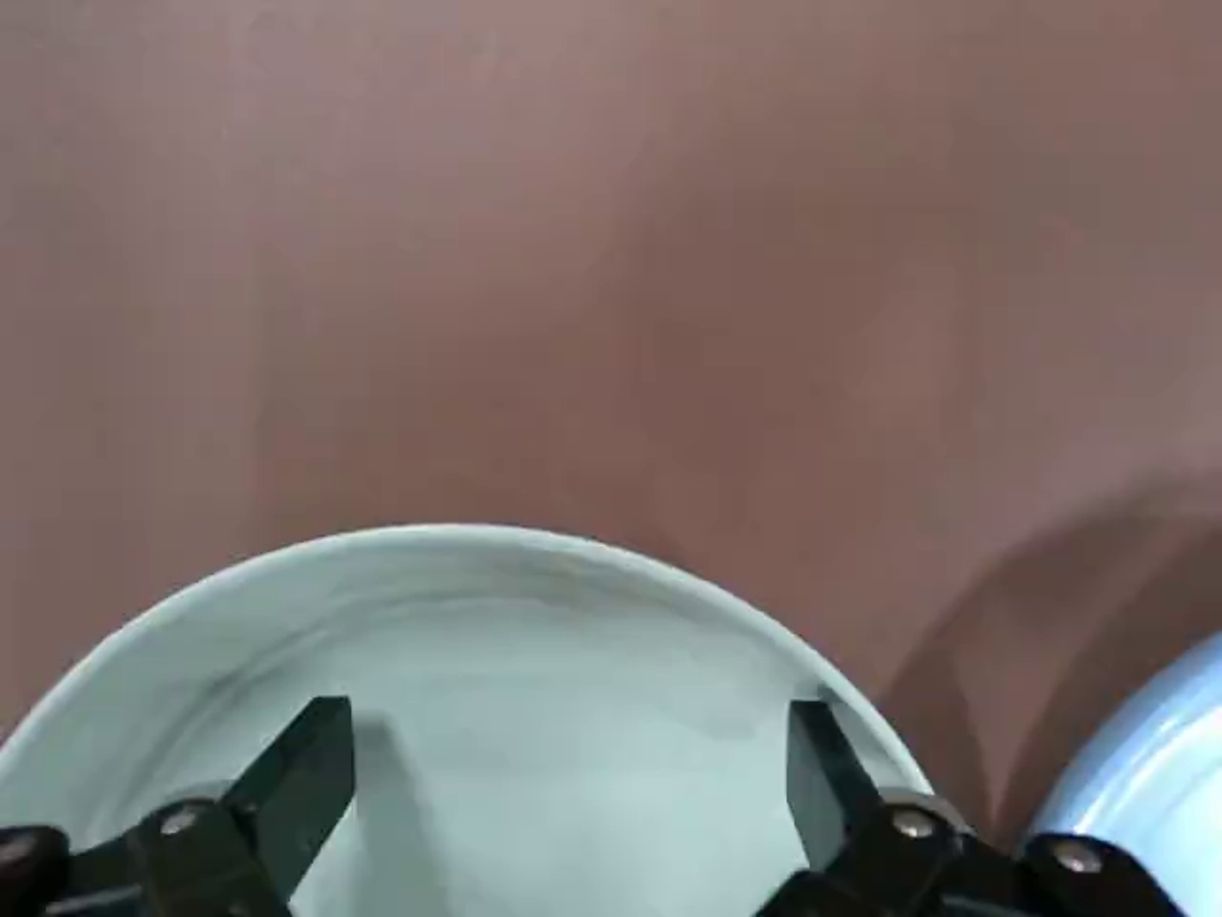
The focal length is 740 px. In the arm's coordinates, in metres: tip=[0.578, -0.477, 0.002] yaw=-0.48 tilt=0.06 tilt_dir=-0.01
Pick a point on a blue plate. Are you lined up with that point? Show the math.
Blue plate: pixel (1142, 788)
Spot straight below the gripper: (575, 709)
Gap right in the image: about 0.115 m
Gap up in the image: about -0.015 m
Image right, in the arm's axes = (cos(yaw), sin(yaw)) = (cos(-0.48), sin(-0.48)) = (0.887, -0.462)
Image up, in the arm's axes = (-sin(yaw), cos(yaw)) = (0.462, 0.887)
Move = gap right * image right + gap up * image up = 0.115 * (0.887, -0.462) + (-0.015) * (0.462, 0.887) = (0.095, -0.066) m
Goal = tip + move = (0.578, -0.477) + (0.095, -0.066) = (0.673, -0.543) m
Distance to move = sqrt(0.095^2 + (-0.066)^2) = 0.116 m
Lined up (within 0.02 m)? 0.116 >= 0.02, so no
